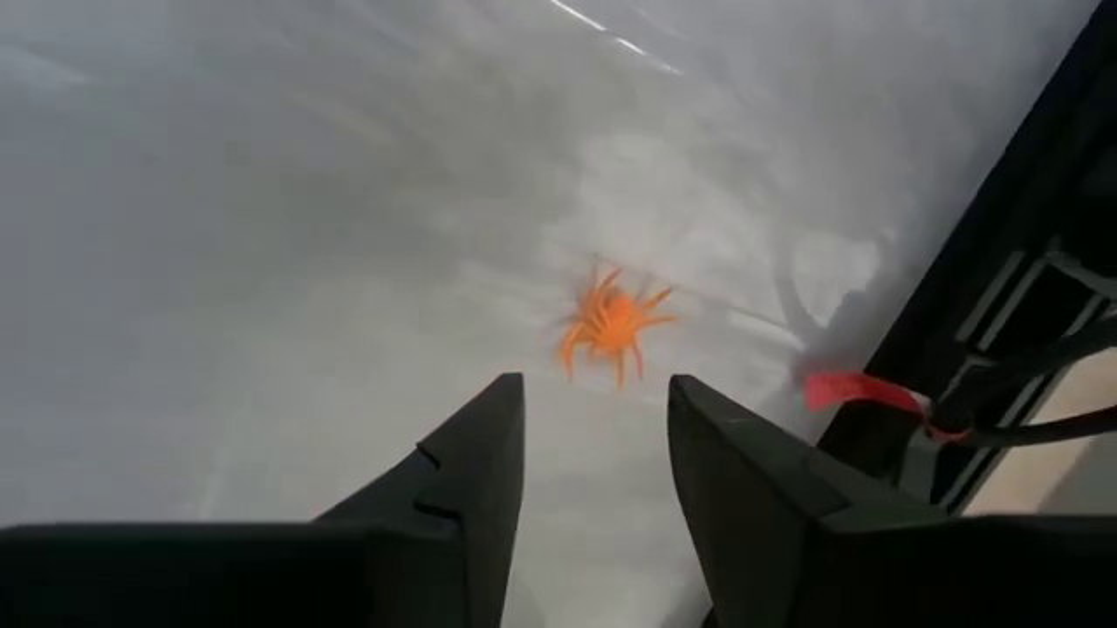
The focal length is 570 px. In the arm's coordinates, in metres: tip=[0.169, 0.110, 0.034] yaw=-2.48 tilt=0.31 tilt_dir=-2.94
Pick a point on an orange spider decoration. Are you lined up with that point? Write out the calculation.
Orange spider decoration: pixel (609, 323)
Going straight down, the gripper lands at: (550, 306)
Offset right in the image ≈ 0.017 m
Offset up in the image ≈ -0.008 m
Image right, in the arm's axes = (cos(yaw), sin(yaw)) = (cos(-2.48), sin(-2.48)) = (-0.789, -0.614)
Image up, in the arm's axes = (-sin(yaw), cos(yaw)) = (0.614, -0.789)
Move = offset right × image right + offset up × image up = 0.017 × (-0.789, -0.614) + (-0.008) × (0.614, -0.789) = (-0.018, -0.004) m
Goal = tip + move = (0.169, 0.110) + (-0.018, -0.004) = (0.151, 0.106) m
Distance to move = √((-0.018)² + (-0.004)²) = 0.018 m
Lined up (within 0.02 m)? 0.018 < 0.02, so yes
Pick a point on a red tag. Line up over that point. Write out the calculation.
Red tag: pixel (868, 393)
Going straight down, the gripper lands at: (550, 306)
Offset right in the image ≈ 0.107 m
Offset up in the image ≈ -0.044 m
Image right, in the arm's axes = (cos(yaw), sin(yaw)) = (cos(-2.48), sin(-2.48)) = (-0.789, -0.614)
Image up, in the arm's axes = (-sin(yaw), cos(yaw)) = (0.614, -0.789)
Move = offset right × image right + offset up × image up = 0.107 × (-0.789, -0.614) + (-0.044) × (0.614, -0.789) = (-0.111, -0.031) m
Goal = tip + move = (0.169, 0.110) + (-0.111, -0.031) = (0.058, 0.079) m
Distance to move = √((-0.111)² + (-0.031)²) = 0.115 m
Already lined up (within 0.02 m)? 0.115 ≥ 0.02, so no
